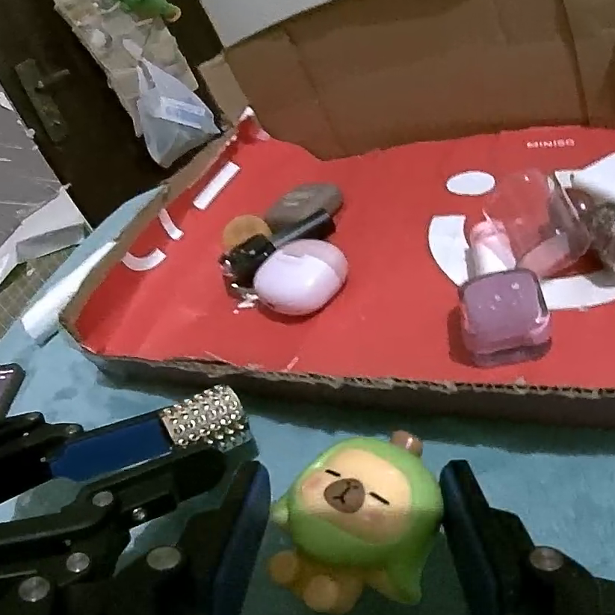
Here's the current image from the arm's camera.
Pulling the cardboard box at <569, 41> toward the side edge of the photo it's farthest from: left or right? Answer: left
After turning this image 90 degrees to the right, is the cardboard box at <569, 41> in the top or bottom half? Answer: bottom
